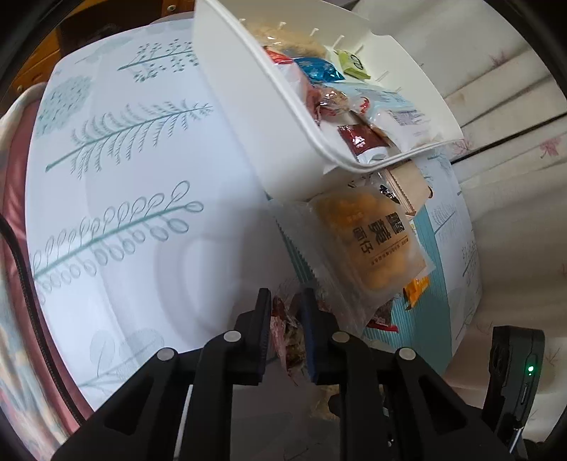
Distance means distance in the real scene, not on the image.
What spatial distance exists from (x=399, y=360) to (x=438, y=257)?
267 millimetres

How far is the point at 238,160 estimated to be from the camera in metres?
0.160

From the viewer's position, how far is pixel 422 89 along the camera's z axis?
8.90 inches

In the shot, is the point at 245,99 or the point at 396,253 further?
the point at 396,253

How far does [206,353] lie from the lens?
6.5 centimetres

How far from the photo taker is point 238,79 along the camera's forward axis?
0.111m

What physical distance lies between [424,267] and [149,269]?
20.9cm

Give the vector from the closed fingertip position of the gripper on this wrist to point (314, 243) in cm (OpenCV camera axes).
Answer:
(2.0, -3.4, 0.8)

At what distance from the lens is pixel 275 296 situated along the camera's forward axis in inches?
6.11

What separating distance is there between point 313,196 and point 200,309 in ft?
0.347

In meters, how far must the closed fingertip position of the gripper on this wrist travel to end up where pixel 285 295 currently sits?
0.028

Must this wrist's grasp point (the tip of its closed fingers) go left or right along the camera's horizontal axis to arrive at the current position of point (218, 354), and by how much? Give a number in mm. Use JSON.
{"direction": "left", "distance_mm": 22}

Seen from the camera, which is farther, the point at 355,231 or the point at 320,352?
the point at 355,231

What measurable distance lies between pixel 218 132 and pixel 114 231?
0.362ft

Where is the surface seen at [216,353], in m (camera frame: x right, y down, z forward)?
(-0.023, 0.039, 0.066)

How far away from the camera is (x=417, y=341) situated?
213mm

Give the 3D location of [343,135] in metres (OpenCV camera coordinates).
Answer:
(0.063, -0.110, 0.203)

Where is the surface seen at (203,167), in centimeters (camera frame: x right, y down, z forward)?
(-5.9, -5.5, 14.8)

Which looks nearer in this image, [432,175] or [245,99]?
[245,99]

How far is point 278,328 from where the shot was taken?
10.7 centimetres

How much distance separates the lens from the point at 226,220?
14.9 cm

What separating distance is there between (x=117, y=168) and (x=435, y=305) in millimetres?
382

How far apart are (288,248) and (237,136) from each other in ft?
0.328

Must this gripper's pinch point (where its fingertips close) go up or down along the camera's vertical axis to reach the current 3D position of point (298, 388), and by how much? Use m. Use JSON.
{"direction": "down", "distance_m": 0.085}

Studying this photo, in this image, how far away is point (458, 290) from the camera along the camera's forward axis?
0.918ft

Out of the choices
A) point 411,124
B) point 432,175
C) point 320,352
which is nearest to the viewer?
point 320,352

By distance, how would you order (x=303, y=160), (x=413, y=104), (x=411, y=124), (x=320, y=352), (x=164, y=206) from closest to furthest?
(x=320, y=352)
(x=303, y=160)
(x=164, y=206)
(x=411, y=124)
(x=413, y=104)
